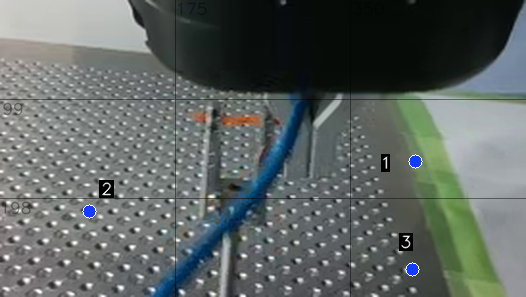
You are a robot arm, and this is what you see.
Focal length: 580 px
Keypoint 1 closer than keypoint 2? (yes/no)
No
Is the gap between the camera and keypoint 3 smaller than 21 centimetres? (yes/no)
No
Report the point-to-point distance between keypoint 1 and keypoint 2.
Keypoint 2 lies at a distance from keypoint 1 of about 30.9 centimetres.
